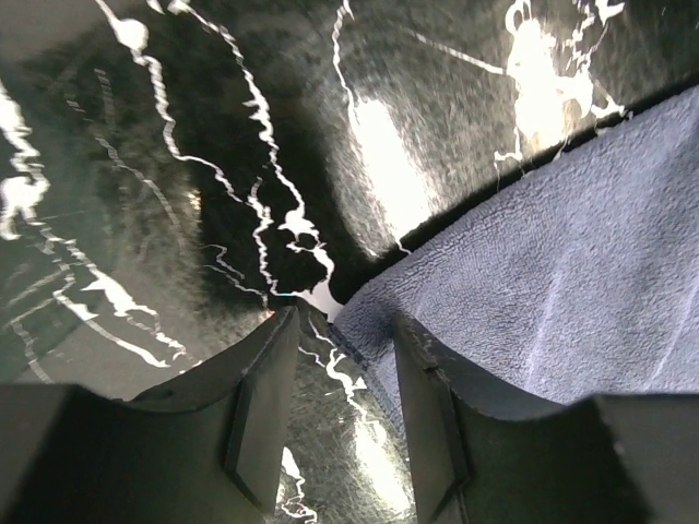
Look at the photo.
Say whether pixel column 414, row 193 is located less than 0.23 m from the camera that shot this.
Yes
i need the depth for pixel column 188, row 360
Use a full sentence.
The camera is separated from pixel column 188, row 360 by 0.156 m.
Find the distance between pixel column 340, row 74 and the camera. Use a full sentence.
Pixel column 340, row 74 appears at a camera distance of 0.125 m.
